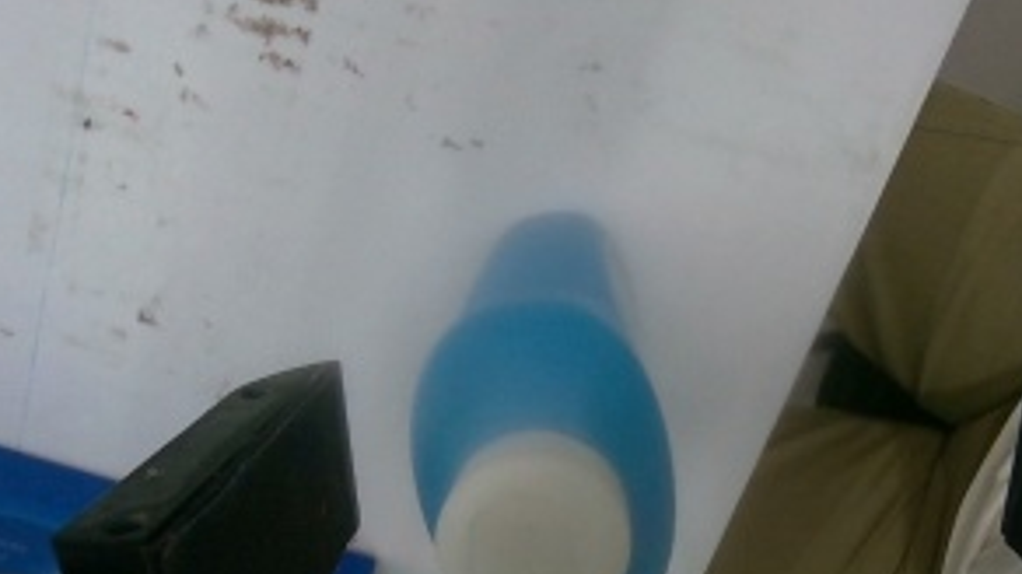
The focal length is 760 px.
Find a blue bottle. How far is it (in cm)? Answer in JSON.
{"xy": [547, 435], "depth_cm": 13.5}
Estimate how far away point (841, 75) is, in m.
0.30
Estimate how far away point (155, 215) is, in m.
0.30
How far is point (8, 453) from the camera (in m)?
0.33
